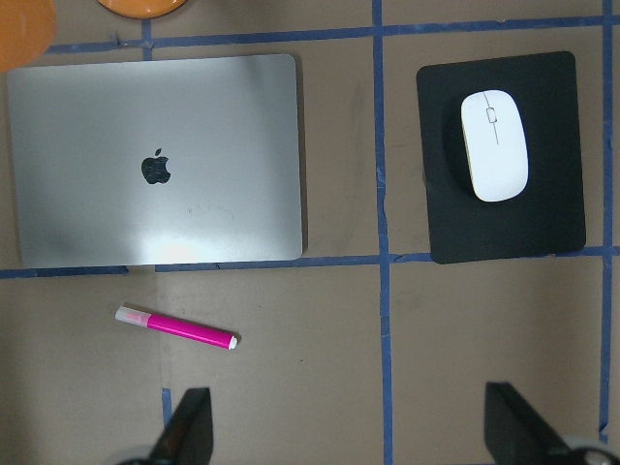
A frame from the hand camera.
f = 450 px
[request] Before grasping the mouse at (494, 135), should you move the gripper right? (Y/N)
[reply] Y
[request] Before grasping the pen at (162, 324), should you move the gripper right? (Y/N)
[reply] N
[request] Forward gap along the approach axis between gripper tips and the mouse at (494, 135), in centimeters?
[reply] The forward offset of the mouse at (494, 135) from the gripper's fingertips along the gripper's axis is 30 cm.
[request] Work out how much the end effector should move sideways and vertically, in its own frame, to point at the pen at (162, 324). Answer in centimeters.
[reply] In gripper coordinates, pointing the fingers straight at the pen at (162, 324) calls for a shift of 18 cm to the left and 8 cm down.
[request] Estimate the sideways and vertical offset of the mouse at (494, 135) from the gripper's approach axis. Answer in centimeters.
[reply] To line the gripper up with the mouse at (494, 135) in its own frame, it should move 17 cm to the right and 12 cm up.
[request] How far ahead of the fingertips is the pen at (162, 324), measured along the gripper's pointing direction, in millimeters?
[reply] Along the gripper's pointing direction, the pen at (162, 324) lies ahead of the fingertips by 323 mm.
